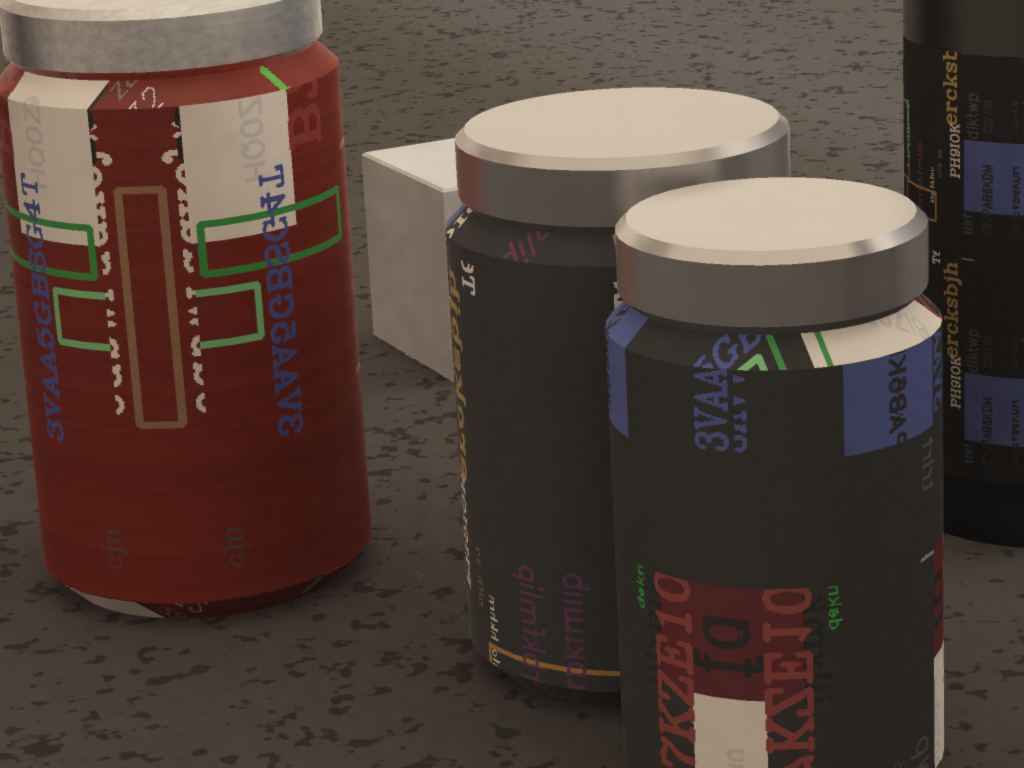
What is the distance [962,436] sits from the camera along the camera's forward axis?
2.123 ft

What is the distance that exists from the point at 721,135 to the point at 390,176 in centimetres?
25.8

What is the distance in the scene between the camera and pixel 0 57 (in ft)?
4.187

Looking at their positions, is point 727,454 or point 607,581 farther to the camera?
point 607,581

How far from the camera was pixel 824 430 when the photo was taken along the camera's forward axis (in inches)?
19.33

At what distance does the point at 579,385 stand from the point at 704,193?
48 mm

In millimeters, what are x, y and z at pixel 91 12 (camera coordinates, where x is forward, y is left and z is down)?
(591, 87, -77)

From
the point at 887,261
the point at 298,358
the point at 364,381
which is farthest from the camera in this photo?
the point at 364,381

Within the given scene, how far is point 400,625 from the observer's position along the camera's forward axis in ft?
2.042

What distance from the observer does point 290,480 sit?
62.4 centimetres

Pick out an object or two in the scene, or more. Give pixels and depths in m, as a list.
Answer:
- jar [777, 478]: 0.493 m

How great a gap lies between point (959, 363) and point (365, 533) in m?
0.140

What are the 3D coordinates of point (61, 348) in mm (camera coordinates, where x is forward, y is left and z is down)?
(616, 97, -8)

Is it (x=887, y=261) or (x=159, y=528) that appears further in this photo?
(x=159, y=528)

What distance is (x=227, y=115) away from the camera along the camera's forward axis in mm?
595

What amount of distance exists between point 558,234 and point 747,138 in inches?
1.61

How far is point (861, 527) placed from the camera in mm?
499

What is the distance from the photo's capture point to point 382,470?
2.362 feet
